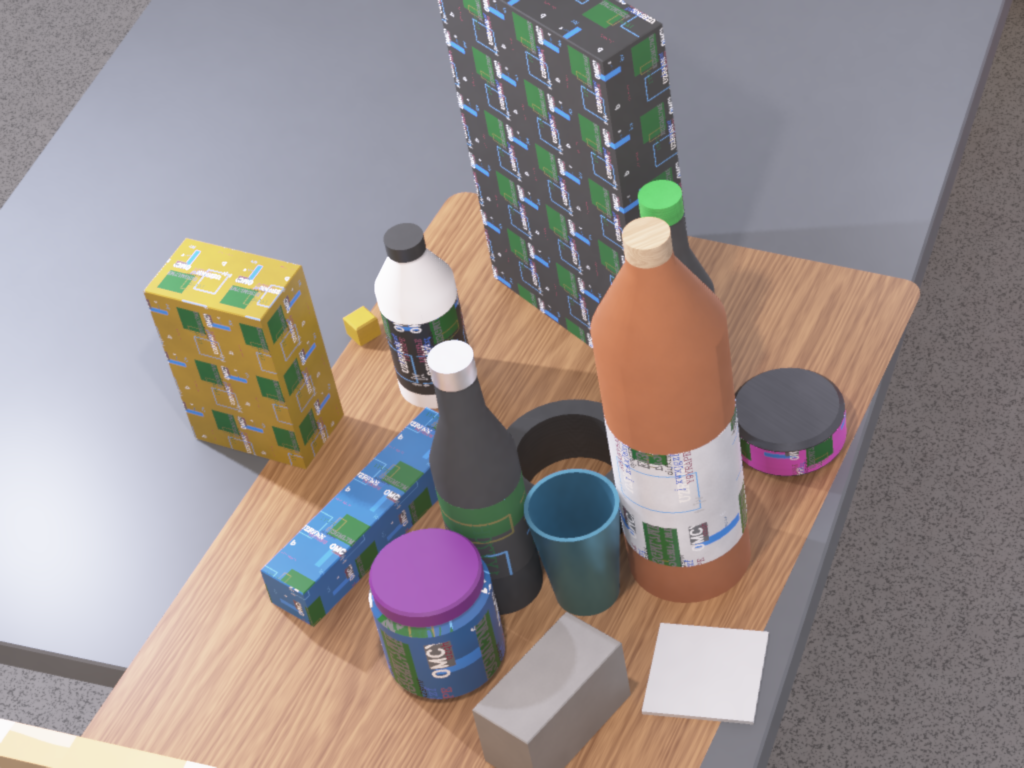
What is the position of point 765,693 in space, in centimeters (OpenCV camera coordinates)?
(17.1, 20.9, 152.3)

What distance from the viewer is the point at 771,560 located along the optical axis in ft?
5.258

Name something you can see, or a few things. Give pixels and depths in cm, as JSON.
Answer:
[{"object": "cup", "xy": [582, 559], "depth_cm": 153.6}, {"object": "can", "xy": [790, 421], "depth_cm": 164.6}]

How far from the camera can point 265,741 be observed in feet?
5.101

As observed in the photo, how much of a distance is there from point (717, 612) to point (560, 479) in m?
0.145

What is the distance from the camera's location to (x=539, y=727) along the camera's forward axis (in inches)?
57.37

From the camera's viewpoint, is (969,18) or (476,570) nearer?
(476,570)

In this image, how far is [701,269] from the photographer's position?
1591 millimetres

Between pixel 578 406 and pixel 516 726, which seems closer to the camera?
pixel 516 726

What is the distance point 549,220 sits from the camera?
171.1 centimetres

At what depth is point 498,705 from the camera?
1474 mm

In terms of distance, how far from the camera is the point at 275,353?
64.84 inches

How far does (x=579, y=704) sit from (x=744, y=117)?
2.168 feet

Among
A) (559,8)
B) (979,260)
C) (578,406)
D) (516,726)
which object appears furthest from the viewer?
(979,260)

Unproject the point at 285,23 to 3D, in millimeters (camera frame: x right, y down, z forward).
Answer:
(-215, -343, 2145)

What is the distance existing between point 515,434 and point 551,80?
0.262 m

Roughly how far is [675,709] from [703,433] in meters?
0.194

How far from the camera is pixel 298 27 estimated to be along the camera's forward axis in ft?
7.011
